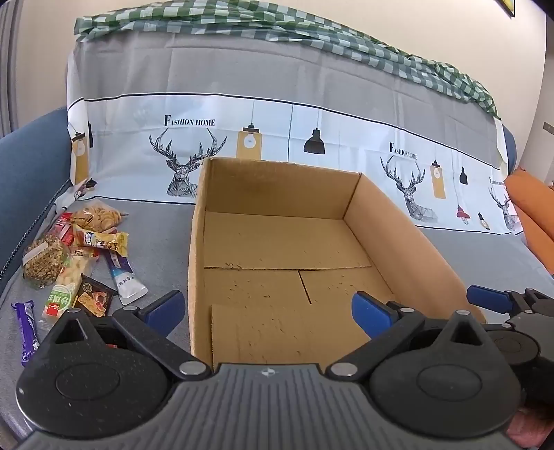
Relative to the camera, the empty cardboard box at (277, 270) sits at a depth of 14.4 in.
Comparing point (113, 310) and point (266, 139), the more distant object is point (266, 139).
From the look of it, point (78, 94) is 16.1 in from the camera.
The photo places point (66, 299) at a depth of 9.5 in.
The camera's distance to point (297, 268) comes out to 14.9 in.
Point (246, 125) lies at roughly 23.6 in from the camera.
